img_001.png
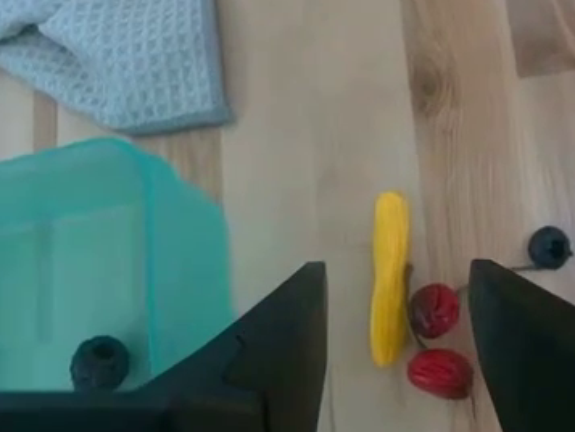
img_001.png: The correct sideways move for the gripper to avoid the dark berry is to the left.
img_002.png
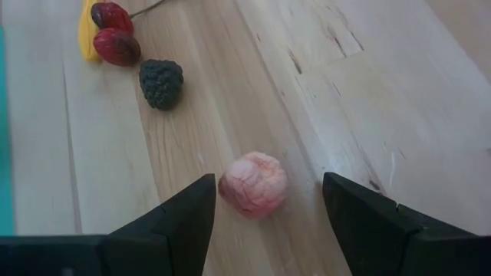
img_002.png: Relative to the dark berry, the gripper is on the right.
